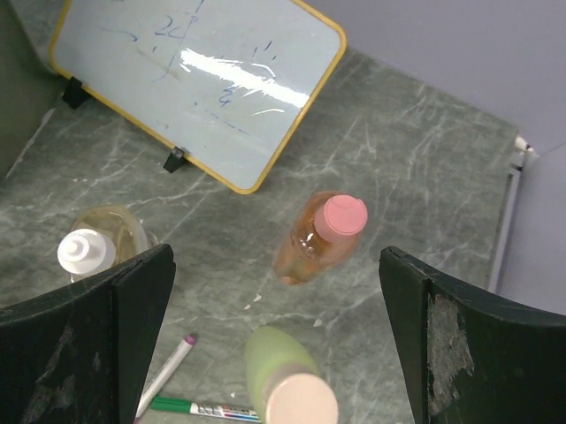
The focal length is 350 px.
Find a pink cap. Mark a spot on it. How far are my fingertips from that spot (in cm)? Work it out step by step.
Where the fingertips would meet: at (282, 248), depth ≈ 14.9 cm
Pink cap: at (342, 216), depth ≈ 23.7 cm
Ahead = object depth − fingertip depth = 23.7 − 14.9 = 8.8 cm
Right of the fingertips ≈ 3.9 cm
Down from the fingertips ≈ -1.2 cm
Straight-line distance = √(ahead² + right² + down²) = √(8.8² + 3.9² + (-1.2)²) = 9.7 cm
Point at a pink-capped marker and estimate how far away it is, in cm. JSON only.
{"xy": [172, 364], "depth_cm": 37.0}
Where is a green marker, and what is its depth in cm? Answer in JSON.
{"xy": [162, 404], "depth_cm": 35.8}
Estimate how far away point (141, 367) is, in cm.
11.3
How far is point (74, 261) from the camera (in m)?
0.216
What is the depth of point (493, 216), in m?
0.489
